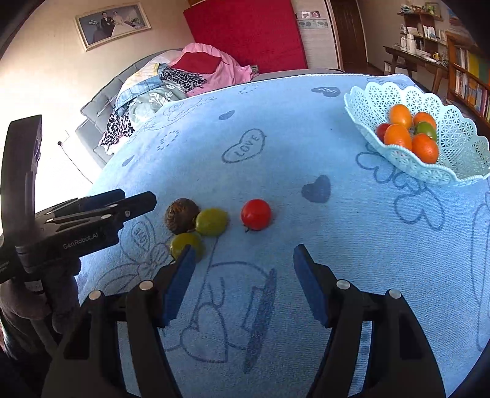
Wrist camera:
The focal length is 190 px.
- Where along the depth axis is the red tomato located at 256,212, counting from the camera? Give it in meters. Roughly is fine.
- 0.16 meters.
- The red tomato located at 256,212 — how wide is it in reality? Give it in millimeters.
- 26 millimeters.
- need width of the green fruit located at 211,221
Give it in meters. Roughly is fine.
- 0.03 meters.
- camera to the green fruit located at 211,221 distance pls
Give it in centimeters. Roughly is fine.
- 17 centimeters.
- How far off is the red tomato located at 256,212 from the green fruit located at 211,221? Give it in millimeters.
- 41 millimeters.
